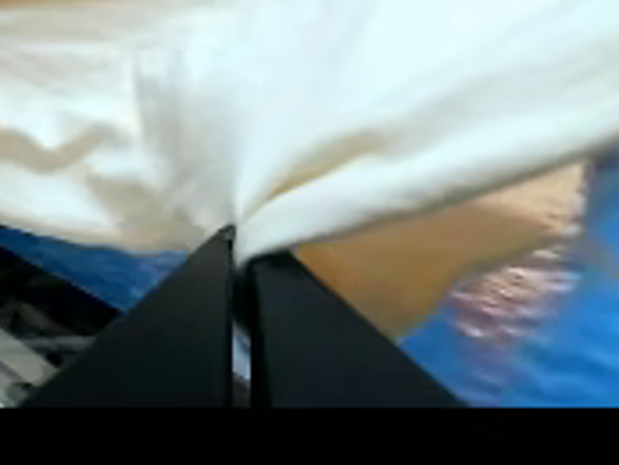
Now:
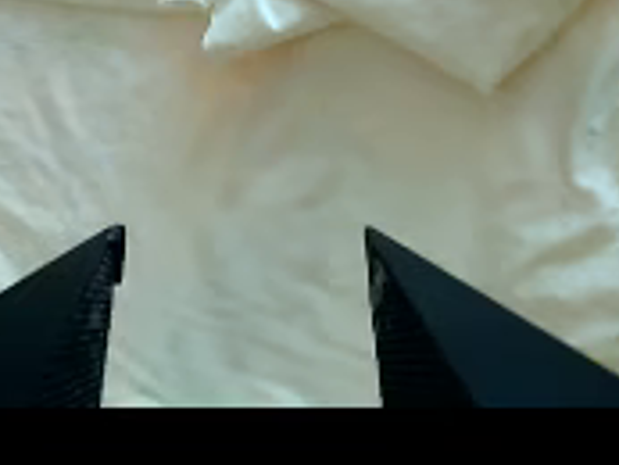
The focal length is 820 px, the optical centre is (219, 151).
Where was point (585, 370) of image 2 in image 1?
on the gripper
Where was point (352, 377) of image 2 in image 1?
out of view
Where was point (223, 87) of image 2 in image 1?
out of view
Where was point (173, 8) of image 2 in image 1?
out of view
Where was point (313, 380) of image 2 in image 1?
out of view
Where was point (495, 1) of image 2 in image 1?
out of view
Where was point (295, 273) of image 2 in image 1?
out of view
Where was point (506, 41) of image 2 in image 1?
out of view
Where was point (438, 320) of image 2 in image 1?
on the gripper
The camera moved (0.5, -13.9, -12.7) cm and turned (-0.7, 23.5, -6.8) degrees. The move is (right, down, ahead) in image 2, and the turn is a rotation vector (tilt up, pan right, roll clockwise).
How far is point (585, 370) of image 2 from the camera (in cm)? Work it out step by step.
In image 1: it moves with the camera, so can't triangulate
Estimated depth ≈ 10.7 cm
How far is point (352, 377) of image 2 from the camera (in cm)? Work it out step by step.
In image 1: out of view, so can't triangulate
Estimated depth ≈ 43.9 cm
